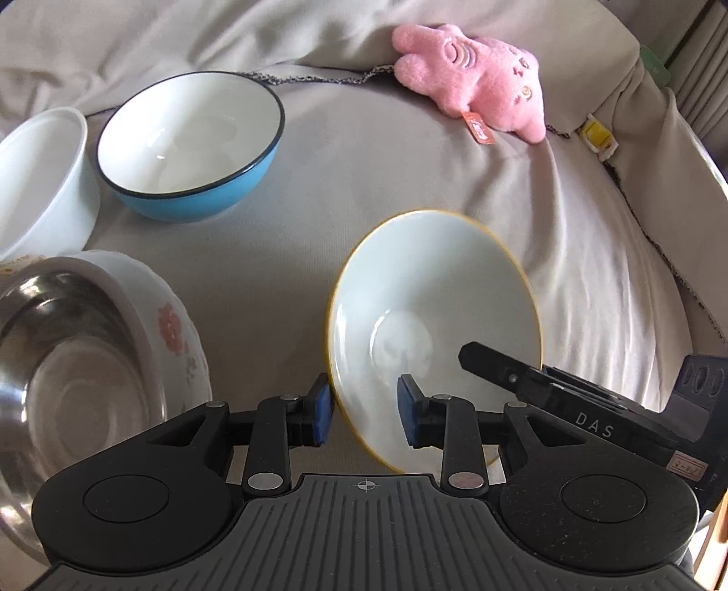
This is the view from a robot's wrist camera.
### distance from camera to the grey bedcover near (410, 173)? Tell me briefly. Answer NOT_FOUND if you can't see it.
Roughly 31.1 centimetres.

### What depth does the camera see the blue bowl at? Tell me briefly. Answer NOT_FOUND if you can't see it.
Estimated at 24.9 centimetres.

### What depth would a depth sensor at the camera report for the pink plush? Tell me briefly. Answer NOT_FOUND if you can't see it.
33.7 centimetres.

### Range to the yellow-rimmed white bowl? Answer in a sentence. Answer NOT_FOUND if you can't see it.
I'd say 17.8 centimetres.

